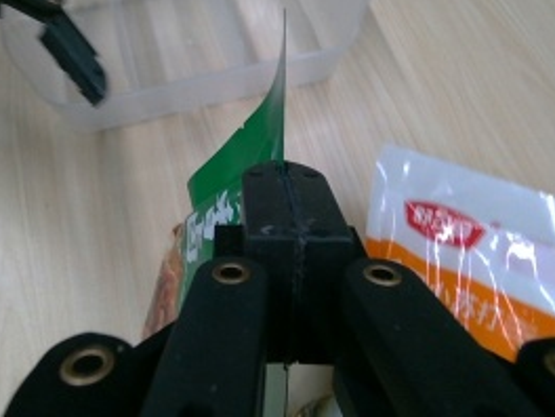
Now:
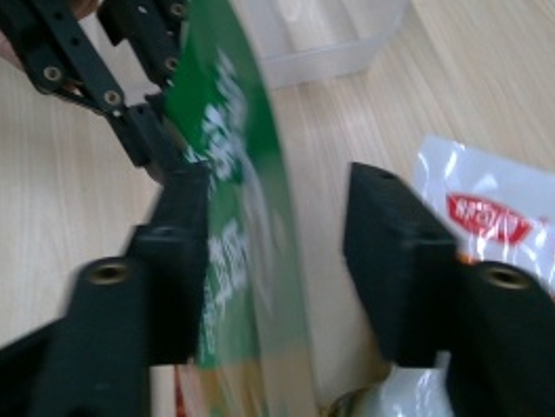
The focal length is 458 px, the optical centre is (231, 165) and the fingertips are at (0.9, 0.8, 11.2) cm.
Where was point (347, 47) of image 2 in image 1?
[308, 57]
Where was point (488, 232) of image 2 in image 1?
[443, 237]
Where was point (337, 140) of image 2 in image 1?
[300, 149]
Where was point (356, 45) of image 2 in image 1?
[317, 55]
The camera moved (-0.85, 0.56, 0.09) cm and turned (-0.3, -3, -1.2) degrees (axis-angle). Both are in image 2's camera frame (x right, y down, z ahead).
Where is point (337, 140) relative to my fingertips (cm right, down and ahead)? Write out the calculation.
In image 1: (300, 149)
Lens distortion: small
With the camera's turn undone = (300, 149) rotated by (0.3, 3, 1.2) degrees = (325, 148)
Disparity in x = 325 - 337 = -12 px
Pixels from centre = 325 - 231 = 94 px
Depth = (focal length * move right - pixels from centre * move ahead) / disparity = (458 * (-0.85) - 94 * 0.09) / (-12) = (-389.3 - 8.46) / (-12) = -397.76 / (-12) = 33.1 cm
Right of the camera = (x - centre x) * depth / focal length = (337 - 231) * 33.1 / 458 = 7.7 cm
Down from the camera = (y - centre y) * depth / focal length = (140 - 165) * 33.1 / 458 = -1.8 cm
From the fingertips = (right, down, depth) - fingertips = (7.7, -1.8, 33.1) - (0.9, 0.8, 11.2) = (6.8, -2.6, 21.9) cm
Between the fingers? no
